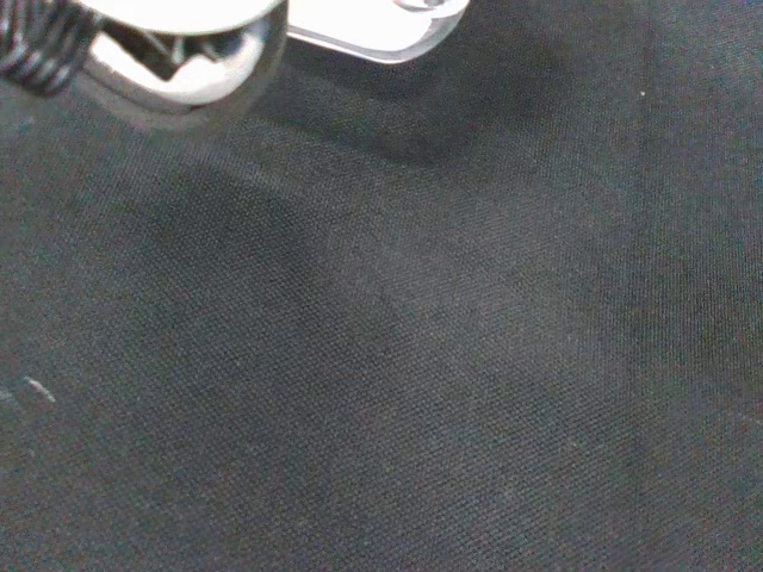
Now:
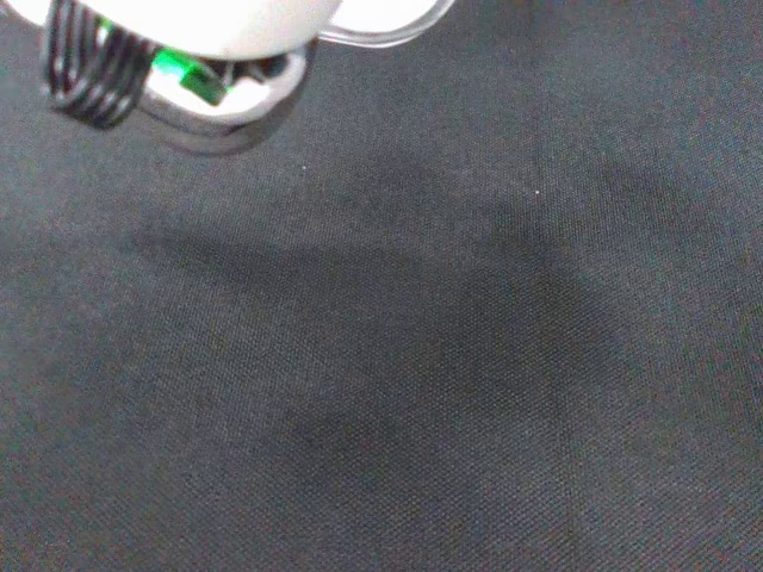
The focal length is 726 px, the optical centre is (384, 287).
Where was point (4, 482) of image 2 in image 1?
[65, 291]
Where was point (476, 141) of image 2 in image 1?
[589, 20]
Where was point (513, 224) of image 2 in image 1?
[617, 121]
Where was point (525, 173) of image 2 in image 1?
[636, 67]
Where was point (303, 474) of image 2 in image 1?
[381, 340]
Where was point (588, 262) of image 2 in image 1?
[687, 176]
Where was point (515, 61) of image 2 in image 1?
out of view
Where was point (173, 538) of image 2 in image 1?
[245, 380]
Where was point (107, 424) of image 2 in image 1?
[180, 251]
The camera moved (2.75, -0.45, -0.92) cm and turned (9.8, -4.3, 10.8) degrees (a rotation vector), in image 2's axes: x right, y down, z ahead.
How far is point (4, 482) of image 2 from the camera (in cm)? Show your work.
Match in image 1: (65, 291)
Lens distortion: small
Corrected for the turn = (65, 291) rotated by (-9.8, 4.3, -10.8) degrees = (139, 469)
Parallax in x = 139 - 4 = 135 px
Pixels from centre = 139 - 384 = -245 px
Depth = (focal length * move right - pixels from centre * move ahead) / parallax = (726 * 2.75 - (-245) * (-0.92)) / 135 = (1996.5 - 225.4) / 135 = 1771.1 / 135 = 13.1 cm
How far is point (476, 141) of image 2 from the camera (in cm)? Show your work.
Match in image 1: (589, 20)
Lens distortion: small
Corrected for the turn = (589, 20) rotated by (-9.8, 4.3, -10.8) degrees = (596, 112)
Parallax in x = 596 - 476 = 120 px
Pixels from centre = 596 - 384 = 212 px
Depth = (focal length * move right - pixels from centre * move ahead) / parallax = (726 * 2.75 - 212 * (-0.92)) / 120 = (1996.5 - (-195.04)) / 120 = 2191.54 / 120 = 18.3 cm
